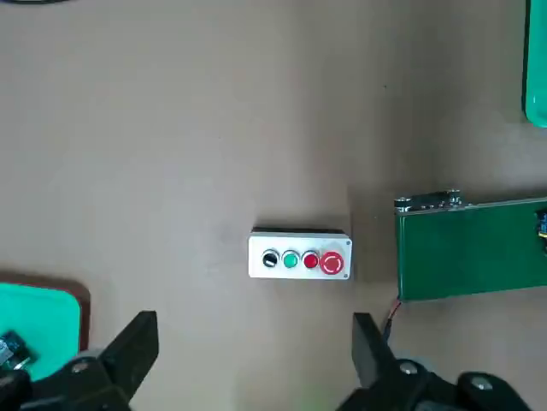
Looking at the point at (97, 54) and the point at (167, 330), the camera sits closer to the point at (97, 54).
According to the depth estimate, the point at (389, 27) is 55.2 cm from the camera.
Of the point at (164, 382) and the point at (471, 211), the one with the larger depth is the point at (164, 382).
